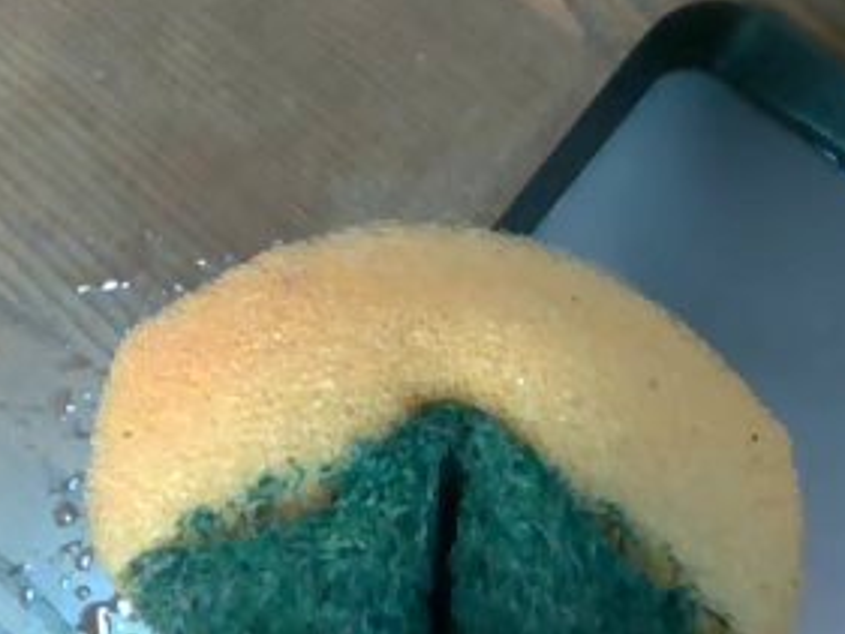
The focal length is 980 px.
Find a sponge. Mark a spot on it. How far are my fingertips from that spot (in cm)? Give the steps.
Where the fingertips would meet: pixel (400, 611), depth ≈ 9.5 cm
Sponge: pixel (446, 518), depth ≈ 7.2 cm
Ahead = object depth - fingertip depth = 7.2 - 9.5 = -2.3 cm
Right of the fingertips ≈ 0.4 cm
Down from the fingertips ≈ -1.5 cm
Total distance = sqrt(ahead^2 + right^2 + down^2) = sqrt((-2.3)^2 + 0.4^2 + (-1.5)^2) = 2.8 cm
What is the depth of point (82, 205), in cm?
32.9
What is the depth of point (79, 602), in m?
0.316
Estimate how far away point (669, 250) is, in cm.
31.0
